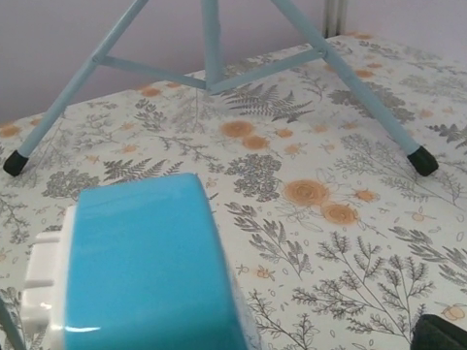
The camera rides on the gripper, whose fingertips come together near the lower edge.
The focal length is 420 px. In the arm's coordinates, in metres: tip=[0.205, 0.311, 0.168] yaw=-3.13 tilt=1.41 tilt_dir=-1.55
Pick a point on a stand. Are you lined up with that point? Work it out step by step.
Stand: at (216, 85)
Going straight down, the gripper lands at: (207, 344)
Offset right in the picture ≈ 0.003 m
Offset up in the picture ≈ 0.423 m
Picture right, in the arm's axes = (cos(yaw), sin(yaw)) = (cos(-3.13), sin(-3.13)) = (-1.000, -0.012)
Picture up, in the arm's axes = (-sin(yaw), cos(yaw)) = (0.012, -1.000)
Move = offset right * picture right + offset up * picture up = 0.003 * (-1.000, -0.012) + 0.423 * (0.012, -1.000) = (0.002, -0.423) m
New position = tip + move = (0.205, 0.311) + (0.002, -0.423) = (0.207, -0.112) m
Distance to move = sqrt(0.002^2 + (-0.423)^2) = 0.423 m
Lined up (within 0.02 m)? 0.423 >= 0.02, so no
